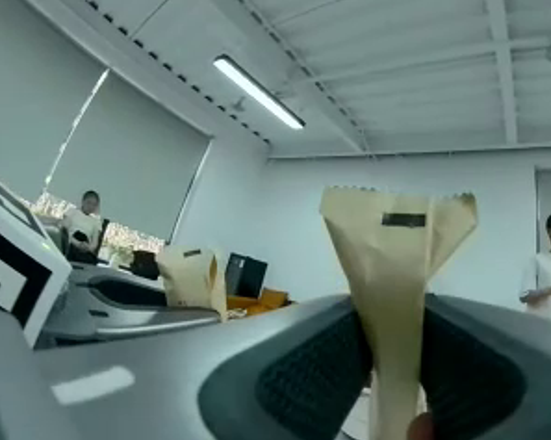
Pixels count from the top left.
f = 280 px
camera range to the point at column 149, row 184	380cm
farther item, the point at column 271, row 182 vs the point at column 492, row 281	The point at column 271, row 182
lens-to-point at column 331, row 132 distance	349cm
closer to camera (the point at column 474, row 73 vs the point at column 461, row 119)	The point at column 474, row 73
